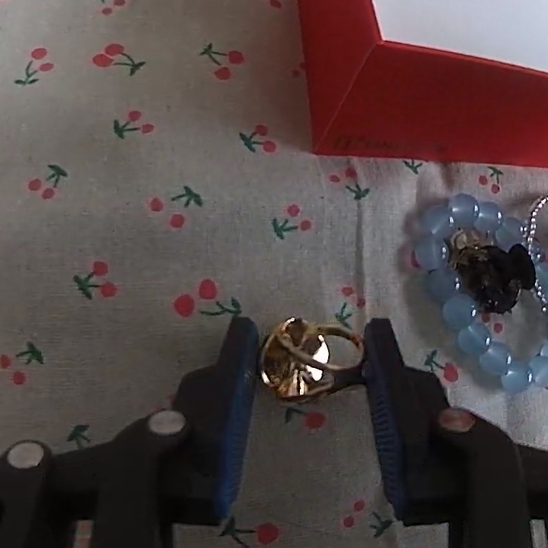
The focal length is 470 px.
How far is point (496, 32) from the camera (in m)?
0.152
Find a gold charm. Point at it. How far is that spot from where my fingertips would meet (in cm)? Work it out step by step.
Where the fingertips would meet: at (306, 340), depth ~ 13.1 cm
Gold charm: at (295, 368), depth ~ 11.8 cm
Ahead = object depth - fingertip depth = 11.8 - 13.1 = -1.3 cm
Right of the fingertips ~ -0.3 cm
Down from the fingertips ~ 0.5 cm
Straight-line distance = sqrt(ahead**2 + right**2 + down**2) = sqrt((-1.3)**2 + (-0.3)**2 + 0.5**2) = 1.4 cm
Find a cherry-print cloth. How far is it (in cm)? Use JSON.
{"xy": [15, 161], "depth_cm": 12.3}
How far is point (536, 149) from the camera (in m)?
0.162
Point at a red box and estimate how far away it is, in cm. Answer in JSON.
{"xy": [461, 33], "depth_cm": 14.5}
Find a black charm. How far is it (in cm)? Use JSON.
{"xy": [494, 275], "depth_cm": 15.1}
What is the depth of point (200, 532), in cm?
10.3
